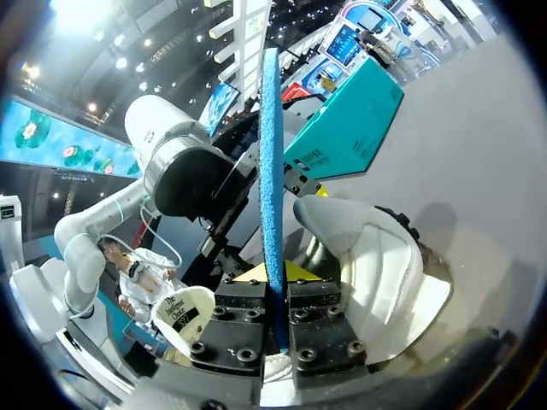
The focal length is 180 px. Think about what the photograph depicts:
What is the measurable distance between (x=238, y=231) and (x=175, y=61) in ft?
16.383

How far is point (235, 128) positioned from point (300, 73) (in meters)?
5.190

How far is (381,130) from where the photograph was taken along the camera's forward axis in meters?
0.333

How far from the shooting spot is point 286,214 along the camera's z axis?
2.080ft

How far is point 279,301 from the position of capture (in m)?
0.080

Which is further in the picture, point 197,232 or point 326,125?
point 197,232

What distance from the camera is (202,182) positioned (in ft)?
0.496

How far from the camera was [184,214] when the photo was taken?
0.506 feet

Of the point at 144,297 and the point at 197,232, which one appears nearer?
the point at 144,297

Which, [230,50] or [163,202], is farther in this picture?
[230,50]

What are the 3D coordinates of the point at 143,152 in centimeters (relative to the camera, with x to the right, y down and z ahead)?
(-17.7, -5.9, 18.6)

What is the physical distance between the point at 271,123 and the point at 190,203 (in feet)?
0.385

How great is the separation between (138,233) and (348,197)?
6249mm

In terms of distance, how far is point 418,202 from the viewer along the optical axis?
0.535ft

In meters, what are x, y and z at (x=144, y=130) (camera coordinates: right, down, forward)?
(-0.181, -0.090, 0.185)

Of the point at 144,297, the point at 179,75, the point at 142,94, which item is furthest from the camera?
the point at 179,75

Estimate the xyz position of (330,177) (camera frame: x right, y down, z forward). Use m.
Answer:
(0.150, -0.056, 0.496)

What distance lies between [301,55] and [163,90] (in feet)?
17.933

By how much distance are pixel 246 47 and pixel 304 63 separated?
8.097 feet

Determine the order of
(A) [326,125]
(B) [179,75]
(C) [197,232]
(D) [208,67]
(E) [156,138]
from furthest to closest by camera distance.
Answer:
(D) [208,67] → (B) [179,75] → (C) [197,232] → (A) [326,125] → (E) [156,138]

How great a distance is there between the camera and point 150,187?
0.116m

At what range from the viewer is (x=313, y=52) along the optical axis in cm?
576.9

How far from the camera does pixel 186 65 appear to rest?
3867 mm
